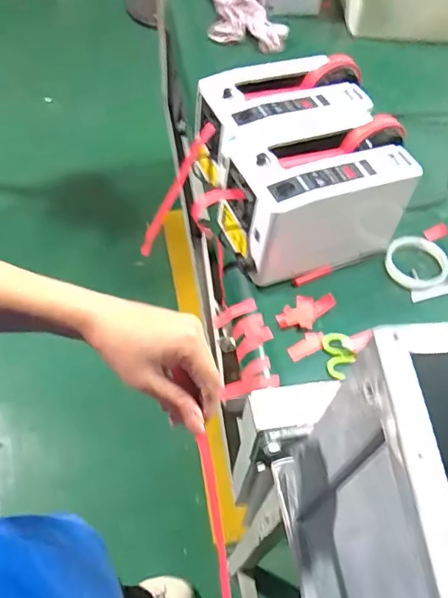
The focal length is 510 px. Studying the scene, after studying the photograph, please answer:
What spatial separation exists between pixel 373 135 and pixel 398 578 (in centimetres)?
52.7

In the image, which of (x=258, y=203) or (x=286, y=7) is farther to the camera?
(x=286, y=7)

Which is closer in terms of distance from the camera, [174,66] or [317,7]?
[317,7]

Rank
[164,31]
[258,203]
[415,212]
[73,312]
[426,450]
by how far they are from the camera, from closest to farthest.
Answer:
[426,450]
[73,312]
[258,203]
[415,212]
[164,31]

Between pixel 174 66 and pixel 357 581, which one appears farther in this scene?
pixel 174 66

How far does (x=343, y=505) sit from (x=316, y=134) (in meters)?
0.469

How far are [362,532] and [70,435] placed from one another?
1.215m

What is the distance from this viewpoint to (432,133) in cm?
88.5

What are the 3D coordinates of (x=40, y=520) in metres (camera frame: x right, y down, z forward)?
(-0.173, 0.209, 0.475)

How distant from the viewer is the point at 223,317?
682 mm

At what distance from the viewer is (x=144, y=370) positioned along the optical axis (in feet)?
1.071

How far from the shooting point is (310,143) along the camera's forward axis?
0.668 meters

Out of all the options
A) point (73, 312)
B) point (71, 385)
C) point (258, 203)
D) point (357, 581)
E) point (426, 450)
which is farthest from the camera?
point (71, 385)

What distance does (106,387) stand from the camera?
142.6 centimetres

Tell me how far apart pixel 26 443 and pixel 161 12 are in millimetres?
1169

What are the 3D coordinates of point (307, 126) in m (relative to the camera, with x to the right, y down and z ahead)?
(0.108, -0.224, 0.669)

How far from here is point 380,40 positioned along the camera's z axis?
1.125 metres

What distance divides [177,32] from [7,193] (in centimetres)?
86.2

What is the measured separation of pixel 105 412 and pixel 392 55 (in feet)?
3.773

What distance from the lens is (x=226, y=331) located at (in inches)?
37.24

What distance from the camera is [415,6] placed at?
3.543 feet

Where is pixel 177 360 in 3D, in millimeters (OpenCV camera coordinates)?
(-30, 40, 328)

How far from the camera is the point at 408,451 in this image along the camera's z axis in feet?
0.847
